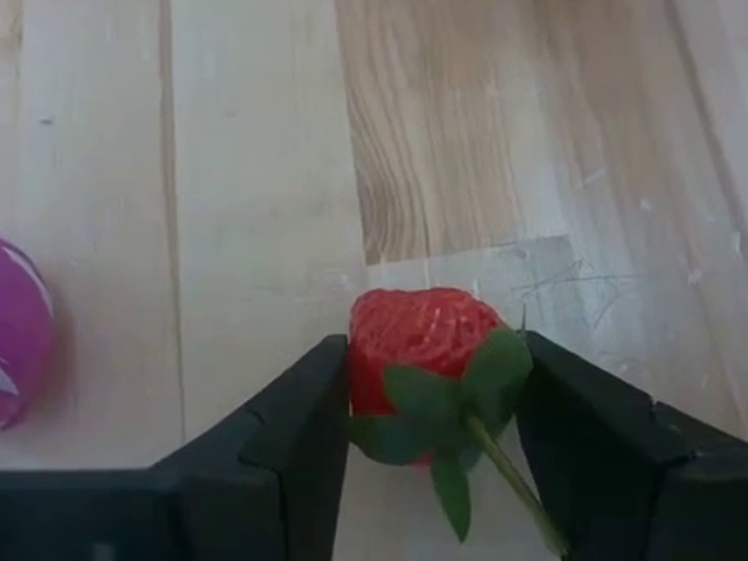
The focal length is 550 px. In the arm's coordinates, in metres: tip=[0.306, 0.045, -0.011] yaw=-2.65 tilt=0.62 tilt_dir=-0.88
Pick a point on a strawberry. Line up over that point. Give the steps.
Strawberry: pixel (419, 329)
Spot straight below the gripper: (432, 353)
Gap right in the picture ≈ -0.001 m
Gap up in the picture ≈ 0.003 m
Picture right, in the arm's axes = (cos(yaw), sin(yaw)) = (cos(-2.65), sin(-2.65)) = (-0.882, -0.472)
Picture up, in the arm's axes = (-sin(yaw), cos(yaw)) = (0.472, -0.882)
Move = gap right × picture right + gap up × picture up = -0.001 × (-0.882, -0.472) + 0.003 × (0.472, -0.882) = (0.002, -0.002) m
Goal = tip + move = (0.306, 0.045) + (0.002, -0.002) = (0.308, 0.043) m
Distance to move = √(0.002² + (-0.002)²) = 0.003 m
Lined up before the move (within 0.02 m)? 0.003 < 0.02, so yes
